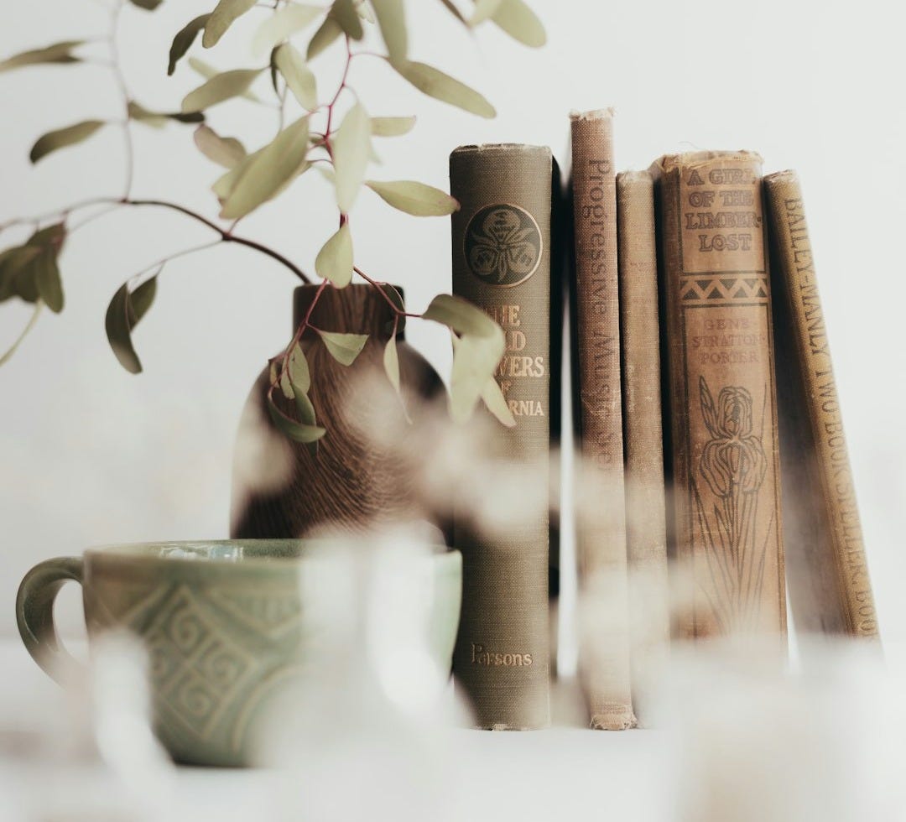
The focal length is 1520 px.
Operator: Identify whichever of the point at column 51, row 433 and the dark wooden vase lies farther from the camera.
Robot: The point at column 51, row 433.
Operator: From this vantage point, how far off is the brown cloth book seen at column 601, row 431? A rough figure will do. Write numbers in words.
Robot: Twenty-one inches.
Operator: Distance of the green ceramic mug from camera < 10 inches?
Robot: No.
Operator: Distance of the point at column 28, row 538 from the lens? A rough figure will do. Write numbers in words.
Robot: Twenty-eight inches.
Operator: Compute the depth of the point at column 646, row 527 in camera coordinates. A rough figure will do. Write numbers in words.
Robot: Twenty-one inches.
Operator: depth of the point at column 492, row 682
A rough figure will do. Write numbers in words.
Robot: Twenty inches.
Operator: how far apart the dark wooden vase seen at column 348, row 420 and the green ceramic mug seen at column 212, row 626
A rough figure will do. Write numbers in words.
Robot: Five inches.
